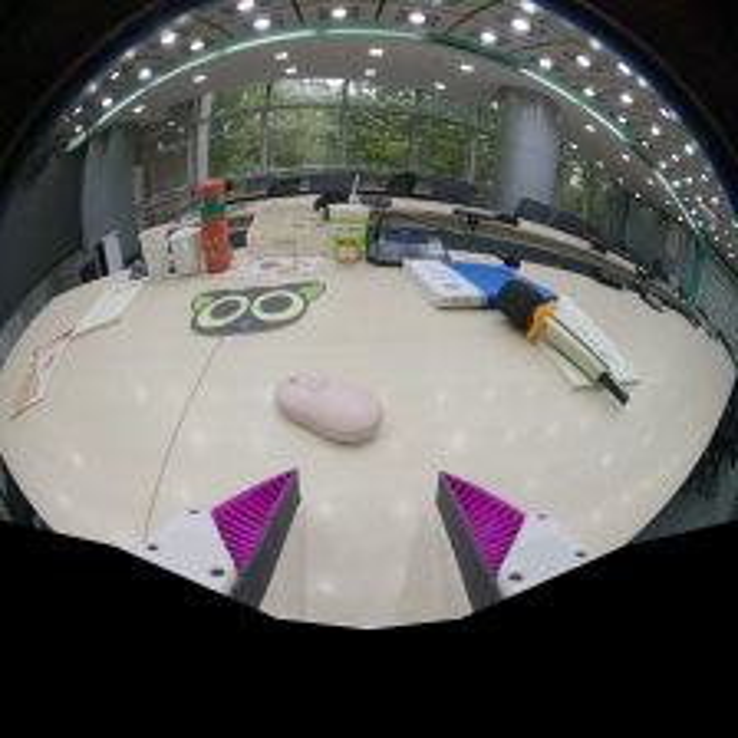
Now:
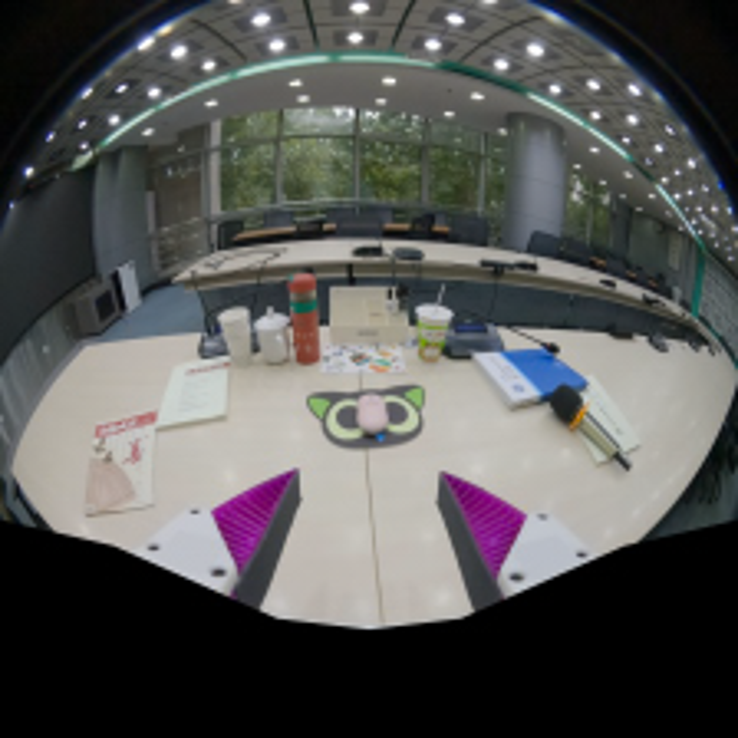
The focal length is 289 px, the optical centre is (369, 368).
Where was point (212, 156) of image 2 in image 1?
[201, 128]
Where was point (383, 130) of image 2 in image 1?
[375, 102]
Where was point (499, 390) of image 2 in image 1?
[426, 288]
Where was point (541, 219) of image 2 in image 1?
[531, 188]
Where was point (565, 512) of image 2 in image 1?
[512, 446]
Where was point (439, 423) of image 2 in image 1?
[329, 314]
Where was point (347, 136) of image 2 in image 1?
[335, 105]
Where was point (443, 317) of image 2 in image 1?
[358, 212]
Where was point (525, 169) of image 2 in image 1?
[515, 140]
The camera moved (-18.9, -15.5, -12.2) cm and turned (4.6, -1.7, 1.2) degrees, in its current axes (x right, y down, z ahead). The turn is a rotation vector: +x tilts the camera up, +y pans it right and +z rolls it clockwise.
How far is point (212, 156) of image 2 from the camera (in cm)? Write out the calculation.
Match in image 1: (201, 128)
Lens distortion: too large to triangulate
Estimated depth ≈ 346.1 cm
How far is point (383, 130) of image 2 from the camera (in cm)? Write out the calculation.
Match in image 1: (375, 102)
Lens distortion: too large to triangulate
Estimated depth ≈ 382.3 cm
